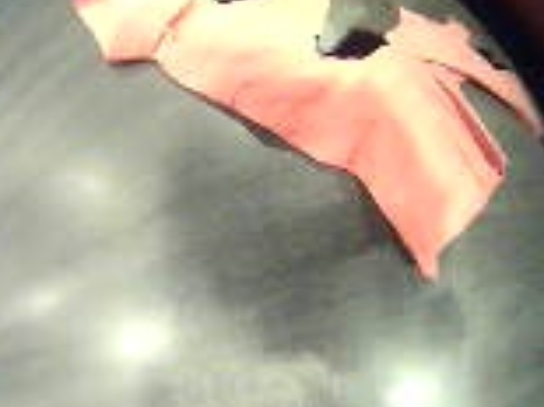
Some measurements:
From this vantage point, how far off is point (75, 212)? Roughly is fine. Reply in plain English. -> Its depth is about 21 centimetres.
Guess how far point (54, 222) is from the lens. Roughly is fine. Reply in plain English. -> Point (54, 222) sits about 21 centimetres away.
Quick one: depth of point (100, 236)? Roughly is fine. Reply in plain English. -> The depth is 20 centimetres.
